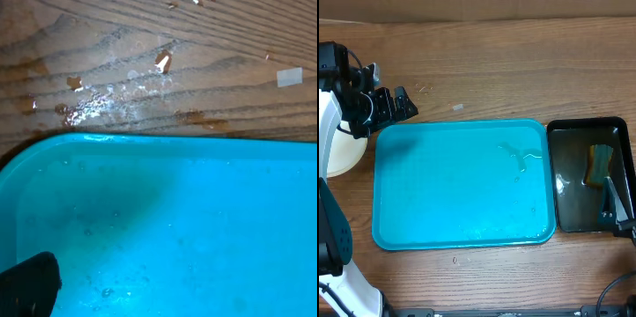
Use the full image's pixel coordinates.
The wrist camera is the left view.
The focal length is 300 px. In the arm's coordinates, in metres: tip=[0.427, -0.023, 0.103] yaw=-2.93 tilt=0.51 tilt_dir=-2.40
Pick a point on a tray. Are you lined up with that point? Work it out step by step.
Tray: pixel (210, 217)
Where the gripper would land: (127, 184)
Offset right in the picture ~ 0.061 m
Offset up in the picture ~ -0.032 m
Picture right, in the arm's axes = (cos(yaw), sin(yaw)) = (cos(-2.93), sin(-2.93)) = (-0.978, -0.210)
Picture up, in the arm's axes = (-sin(yaw), cos(yaw)) = (0.210, -0.978)
Move = offset right * picture right + offset up * picture up = 0.061 * (-0.978, -0.210) + (-0.032) * (0.210, -0.978) = (-0.066, 0.018) m
Goal = tip + move = (0.427, -0.023) + (-0.066, 0.018) = (0.361, -0.005) m
Distance to move = sqrt((-0.066)**2 + 0.018**2) = 0.068 m
Lined up (within 0.02 m)? 0.068 >= 0.02, so no
